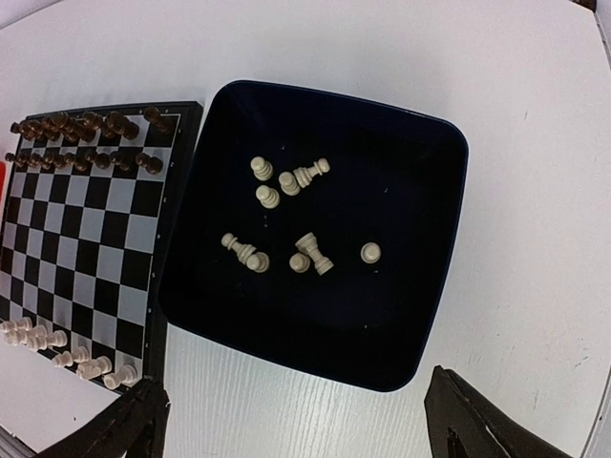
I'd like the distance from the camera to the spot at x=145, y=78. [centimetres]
30.4 cm
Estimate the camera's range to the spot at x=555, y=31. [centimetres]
24.2 cm
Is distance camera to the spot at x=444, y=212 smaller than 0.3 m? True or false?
true
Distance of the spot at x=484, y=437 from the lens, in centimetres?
5.8 cm
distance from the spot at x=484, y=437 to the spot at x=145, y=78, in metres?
0.387 m
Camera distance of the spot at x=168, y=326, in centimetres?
27.0 cm
